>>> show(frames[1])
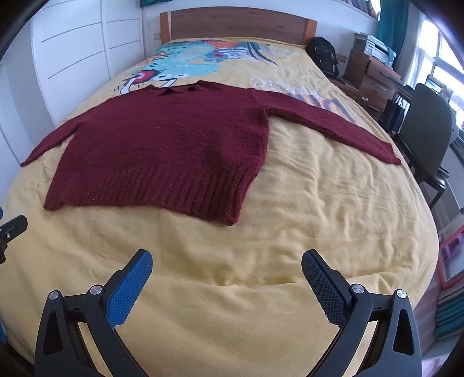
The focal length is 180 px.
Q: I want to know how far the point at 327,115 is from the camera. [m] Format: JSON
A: {"answer_m": 0.407}
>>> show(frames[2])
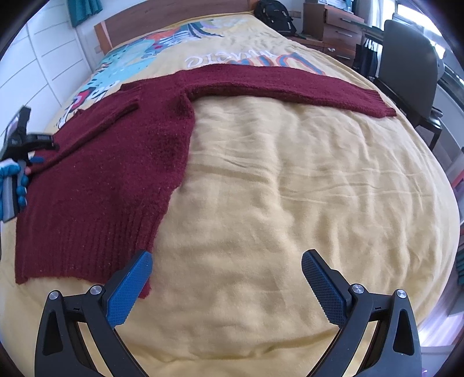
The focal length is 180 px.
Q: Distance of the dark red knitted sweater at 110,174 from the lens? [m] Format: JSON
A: {"answer_m": 0.201}
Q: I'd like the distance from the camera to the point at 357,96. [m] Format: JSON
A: {"answer_m": 0.248}
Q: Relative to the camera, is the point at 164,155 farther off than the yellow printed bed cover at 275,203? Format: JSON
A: {"answer": true}
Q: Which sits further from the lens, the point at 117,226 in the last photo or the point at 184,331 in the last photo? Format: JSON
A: {"answer": "point at 117,226 in the last photo"}
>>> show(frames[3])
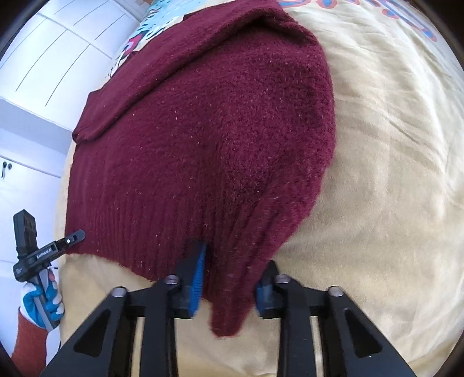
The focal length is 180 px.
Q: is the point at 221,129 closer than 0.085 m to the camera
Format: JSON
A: {"answer": false}
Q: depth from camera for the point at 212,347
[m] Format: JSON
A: {"answer_m": 0.107}
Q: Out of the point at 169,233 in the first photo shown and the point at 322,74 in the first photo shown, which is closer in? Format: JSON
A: {"answer": "point at 169,233 in the first photo shown"}
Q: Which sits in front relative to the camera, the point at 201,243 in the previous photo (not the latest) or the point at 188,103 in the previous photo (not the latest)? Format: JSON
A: {"answer": "point at 201,243 in the previous photo (not the latest)"}
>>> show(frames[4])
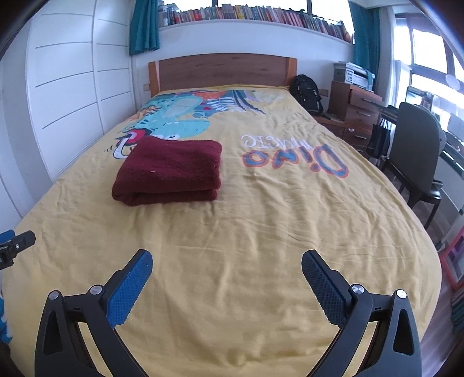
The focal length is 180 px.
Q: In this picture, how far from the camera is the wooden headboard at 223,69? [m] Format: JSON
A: {"answer_m": 1.483}
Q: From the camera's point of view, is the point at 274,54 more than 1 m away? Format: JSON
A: {"answer": true}
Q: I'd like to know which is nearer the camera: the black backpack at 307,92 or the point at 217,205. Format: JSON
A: {"answer": "point at 217,205"}
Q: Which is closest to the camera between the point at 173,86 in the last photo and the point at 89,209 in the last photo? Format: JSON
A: {"answer": "point at 89,209 in the last photo"}
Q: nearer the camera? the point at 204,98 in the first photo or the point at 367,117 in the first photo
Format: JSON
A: {"answer": "point at 204,98 in the first photo"}
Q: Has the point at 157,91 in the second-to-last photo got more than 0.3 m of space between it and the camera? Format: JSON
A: {"answer": false}
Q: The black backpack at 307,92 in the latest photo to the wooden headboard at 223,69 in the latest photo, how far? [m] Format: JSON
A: {"answer_m": 0.874}
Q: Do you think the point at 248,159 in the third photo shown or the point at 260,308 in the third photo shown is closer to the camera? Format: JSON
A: {"answer": "point at 260,308 in the third photo shown"}
